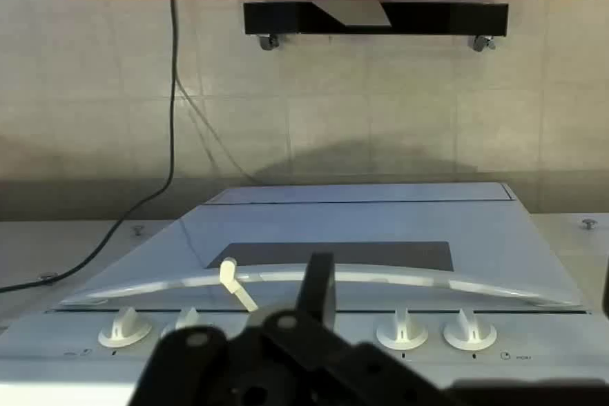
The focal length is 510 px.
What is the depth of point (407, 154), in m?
1.384
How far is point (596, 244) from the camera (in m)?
1.016
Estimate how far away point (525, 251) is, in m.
0.815
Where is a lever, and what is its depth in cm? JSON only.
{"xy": [237, 286], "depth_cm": 62.2}
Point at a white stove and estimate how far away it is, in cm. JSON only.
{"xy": [373, 221], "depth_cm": 100.3}
